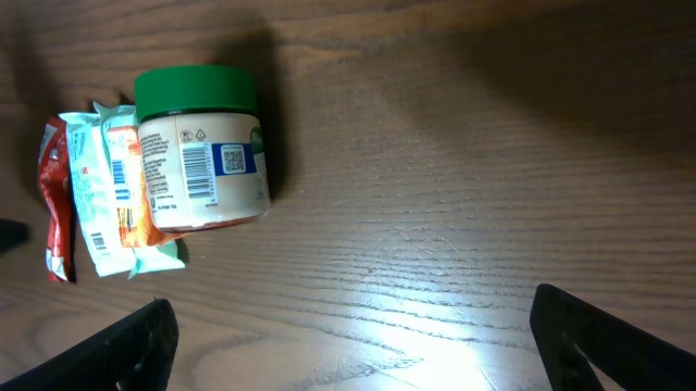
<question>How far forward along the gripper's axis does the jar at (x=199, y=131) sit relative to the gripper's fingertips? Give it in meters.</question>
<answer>approximately 0.104 m</answer>
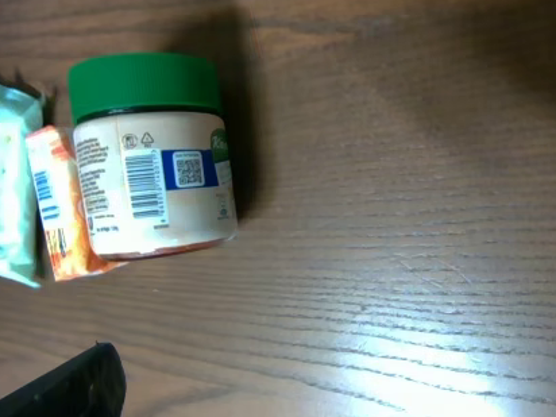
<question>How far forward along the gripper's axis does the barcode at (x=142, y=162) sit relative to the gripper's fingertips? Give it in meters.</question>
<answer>approximately 0.097 m</answer>
